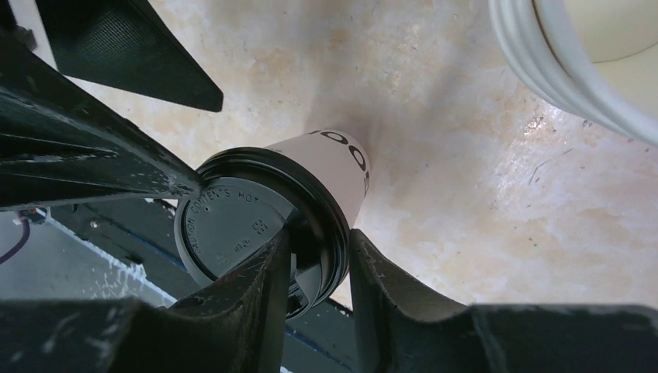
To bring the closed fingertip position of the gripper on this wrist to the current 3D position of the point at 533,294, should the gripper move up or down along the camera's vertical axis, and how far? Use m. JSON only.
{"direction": "down", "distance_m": 0.057}

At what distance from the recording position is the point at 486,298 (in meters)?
0.257

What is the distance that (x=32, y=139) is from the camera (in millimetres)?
110

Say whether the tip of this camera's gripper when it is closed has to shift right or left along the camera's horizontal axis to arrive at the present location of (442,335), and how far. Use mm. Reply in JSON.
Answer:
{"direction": "right", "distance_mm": 18}

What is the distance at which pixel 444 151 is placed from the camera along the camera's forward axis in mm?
227

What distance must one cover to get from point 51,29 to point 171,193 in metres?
0.089

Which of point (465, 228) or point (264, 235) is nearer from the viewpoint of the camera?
point (264, 235)

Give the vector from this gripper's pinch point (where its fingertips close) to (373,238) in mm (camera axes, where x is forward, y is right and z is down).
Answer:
(123, 40, 19)

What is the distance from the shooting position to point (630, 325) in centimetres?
3.3

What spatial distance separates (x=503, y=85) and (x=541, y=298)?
155 mm

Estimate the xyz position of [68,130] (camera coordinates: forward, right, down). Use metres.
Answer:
(0.108, -0.085, -0.019)

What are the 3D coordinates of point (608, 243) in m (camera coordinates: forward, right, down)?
(0.212, 0.178, 0.035)

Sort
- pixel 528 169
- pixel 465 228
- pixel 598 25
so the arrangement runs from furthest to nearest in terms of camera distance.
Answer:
pixel 465 228
pixel 528 169
pixel 598 25

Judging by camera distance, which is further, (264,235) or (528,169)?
(528,169)

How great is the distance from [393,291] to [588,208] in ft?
0.640

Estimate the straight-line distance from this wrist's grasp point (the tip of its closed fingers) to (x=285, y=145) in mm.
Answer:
64

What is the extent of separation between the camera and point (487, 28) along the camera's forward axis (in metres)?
0.191

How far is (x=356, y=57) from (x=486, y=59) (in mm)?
80

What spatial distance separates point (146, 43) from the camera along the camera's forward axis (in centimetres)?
14.8

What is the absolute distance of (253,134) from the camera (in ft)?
0.905

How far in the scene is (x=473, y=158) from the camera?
22.2cm

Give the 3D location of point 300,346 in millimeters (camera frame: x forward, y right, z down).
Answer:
(347, -30, 164)

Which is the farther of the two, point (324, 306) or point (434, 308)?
point (324, 306)

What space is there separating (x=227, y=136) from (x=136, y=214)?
0.543 feet

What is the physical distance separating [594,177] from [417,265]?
0.431 feet

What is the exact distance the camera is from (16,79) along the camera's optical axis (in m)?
0.088

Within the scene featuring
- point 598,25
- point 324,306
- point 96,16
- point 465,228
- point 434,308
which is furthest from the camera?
point 324,306
